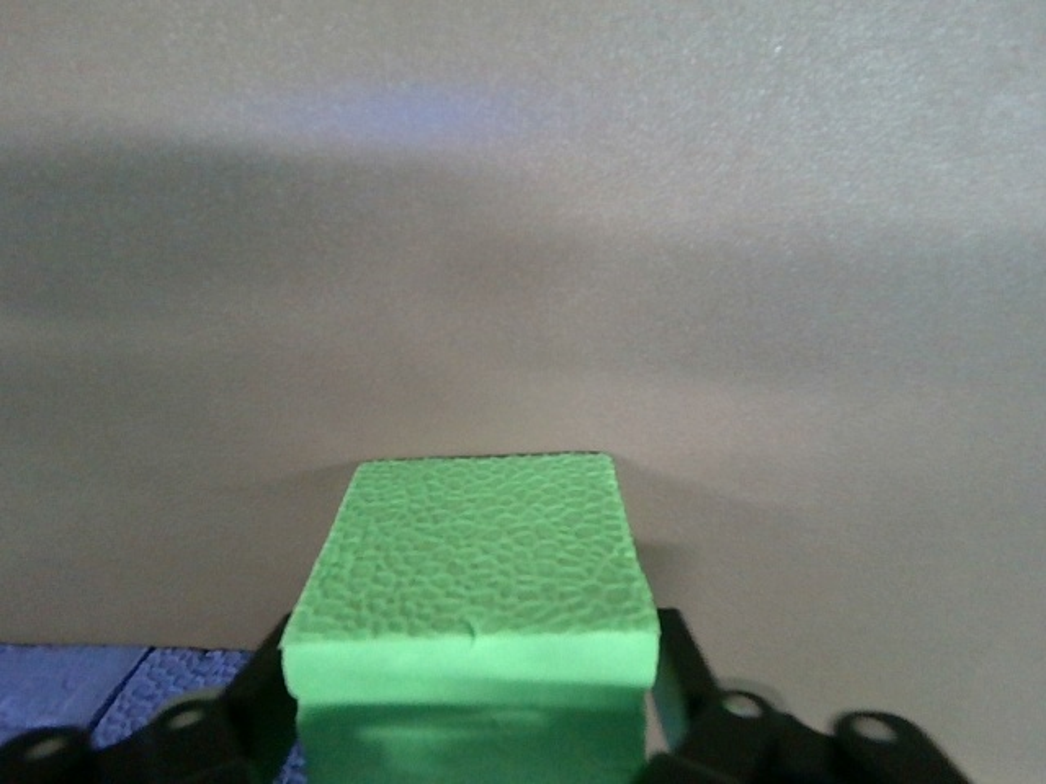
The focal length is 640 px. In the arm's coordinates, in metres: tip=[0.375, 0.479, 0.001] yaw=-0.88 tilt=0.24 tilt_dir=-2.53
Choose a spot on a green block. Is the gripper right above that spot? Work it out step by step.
Green block: at (471, 572)
Spot straight below the gripper: (486, 613)
Gap right in the picture ≈ 0.002 m
Gap up in the picture ≈ 0.045 m
Picture right, in the arm's axes = (cos(yaw), sin(yaw)) = (cos(-0.88), sin(-0.88)) = (0.637, -0.771)
Picture up, in the arm's axes = (-sin(yaw), cos(yaw)) = (0.771, 0.637)
Move = gap right · picture right + gap up · picture up = 0.002 · (0.637, -0.771) + 0.045 · (0.771, 0.637) = (0.036, 0.027) m
Goal = tip + move = (0.375, 0.479) + (0.036, 0.027) = (0.411, 0.506) m
Length of the move = √(0.036² + 0.027²) = 0.045 m
Lined up (within 0.02 m)? 0.045 ≥ 0.02, so no
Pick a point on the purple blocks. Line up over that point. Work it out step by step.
Purple blocks: at (98, 686)
Spot straight below the gripper: (486, 613)
Gap right in the picture ≈ -0.098 m
Gap up in the picture ≈ -0.011 m
Picture right, in the arm's axes = (cos(yaw), sin(yaw)) = (cos(-0.88), sin(-0.88)) = (0.637, -0.771)
Picture up, in the arm's axes = (-sin(yaw), cos(yaw)) = (0.771, 0.637)
Move = gap right · picture right + gap up · picture up = -0.098 · (0.637, -0.771) + (-0.011) · (0.771, 0.637) = (-0.071, 0.069) m
Goal = tip + move = (0.375, 0.479) + (-0.071, 0.069) = (0.304, 0.548) m
Length of the move = √((-0.071)² + 0.069²) = 0.099 m
Already lined up (within 0.02 m)? 0.099 ≥ 0.02, so no
